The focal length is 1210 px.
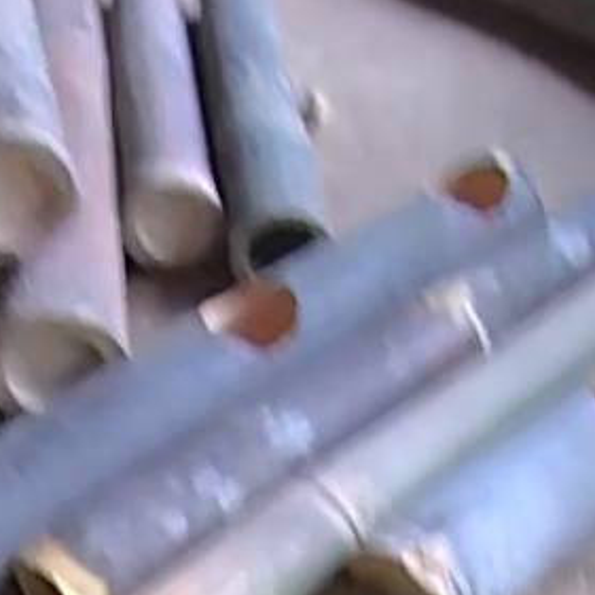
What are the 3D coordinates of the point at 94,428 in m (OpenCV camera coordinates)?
(-0.104, 0.068, 0.632)

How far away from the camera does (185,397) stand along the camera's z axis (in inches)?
25.68

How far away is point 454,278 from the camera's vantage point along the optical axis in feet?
2.411

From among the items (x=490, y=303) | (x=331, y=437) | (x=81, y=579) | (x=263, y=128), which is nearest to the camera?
(x=81, y=579)

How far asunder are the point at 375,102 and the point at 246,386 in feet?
1.749

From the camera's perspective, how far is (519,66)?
1083 mm

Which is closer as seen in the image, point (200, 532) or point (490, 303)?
point (200, 532)

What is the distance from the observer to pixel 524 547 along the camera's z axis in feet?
1.861

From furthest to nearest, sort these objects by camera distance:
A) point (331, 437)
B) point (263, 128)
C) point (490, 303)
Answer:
point (263, 128) > point (490, 303) > point (331, 437)

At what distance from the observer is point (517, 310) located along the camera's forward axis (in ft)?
2.370

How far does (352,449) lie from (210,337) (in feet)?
0.373

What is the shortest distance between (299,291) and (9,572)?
0.236 m

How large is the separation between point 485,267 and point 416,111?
401 millimetres

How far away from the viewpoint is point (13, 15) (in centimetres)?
91.1

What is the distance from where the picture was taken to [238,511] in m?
0.610

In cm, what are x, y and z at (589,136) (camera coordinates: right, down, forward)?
(24.7, -13.5, 102.8)

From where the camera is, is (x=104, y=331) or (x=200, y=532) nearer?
(x=200, y=532)

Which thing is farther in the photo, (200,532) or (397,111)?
(397,111)

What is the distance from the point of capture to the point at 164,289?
88.0cm

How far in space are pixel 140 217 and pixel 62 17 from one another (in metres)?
0.277

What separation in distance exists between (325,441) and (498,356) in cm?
12.0

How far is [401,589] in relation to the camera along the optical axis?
0.563 metres

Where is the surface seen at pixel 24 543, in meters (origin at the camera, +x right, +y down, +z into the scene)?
(-0.132, 0.119, 0.588)
